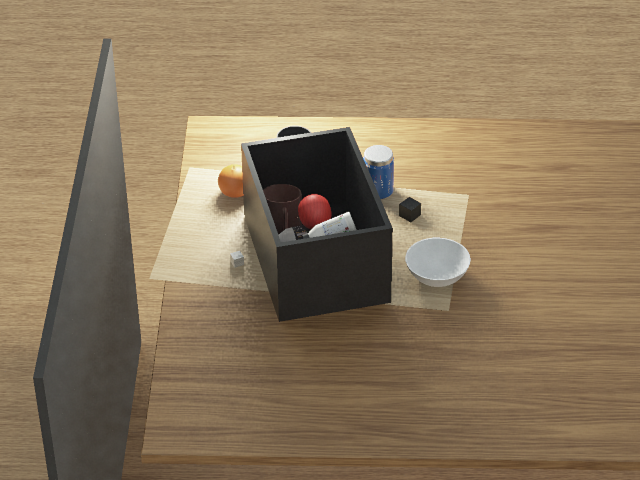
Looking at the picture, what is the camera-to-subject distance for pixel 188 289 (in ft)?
13.91

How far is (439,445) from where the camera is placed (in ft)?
12.67

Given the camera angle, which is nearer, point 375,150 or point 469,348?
point 469,348

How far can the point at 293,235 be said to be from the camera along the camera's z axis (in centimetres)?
424.9

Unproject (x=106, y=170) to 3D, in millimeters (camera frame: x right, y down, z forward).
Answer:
(-523, -170, 4551)

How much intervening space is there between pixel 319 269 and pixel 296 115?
2.07 m

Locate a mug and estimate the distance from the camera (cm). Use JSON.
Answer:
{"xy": [283, 205], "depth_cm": 429.5}

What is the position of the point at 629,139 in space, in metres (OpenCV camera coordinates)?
(0.775, -0.252, 4.652)

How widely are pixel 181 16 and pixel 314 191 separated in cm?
228.4

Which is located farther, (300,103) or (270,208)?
(300,103)

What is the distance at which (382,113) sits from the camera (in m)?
6.10

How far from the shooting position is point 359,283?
4.14 m

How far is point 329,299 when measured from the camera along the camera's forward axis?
13.603 feet

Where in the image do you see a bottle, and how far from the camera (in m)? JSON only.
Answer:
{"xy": [332, 226], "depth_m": 4.096}

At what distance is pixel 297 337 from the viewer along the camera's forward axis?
4.11 metres

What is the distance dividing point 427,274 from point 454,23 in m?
2.40

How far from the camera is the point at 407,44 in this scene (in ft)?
21.01

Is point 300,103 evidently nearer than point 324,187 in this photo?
No

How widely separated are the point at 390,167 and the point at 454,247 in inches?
10.96
